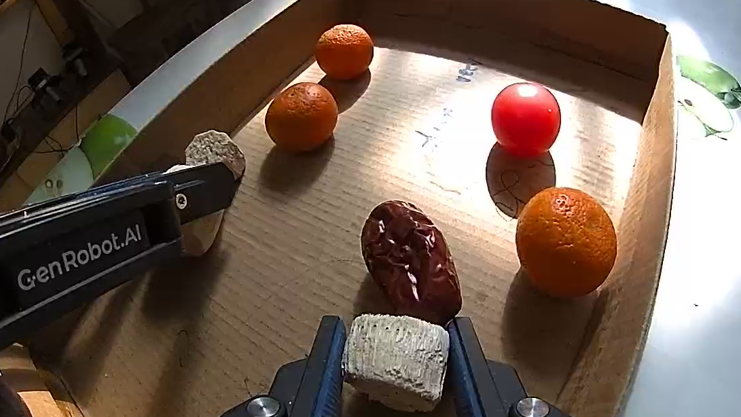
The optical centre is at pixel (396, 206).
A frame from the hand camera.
> Find the small dark date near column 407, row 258 in the camera frame (x right, y up, z backward) and report its coordinates in m.
(0.005, -0.011, -0.123)
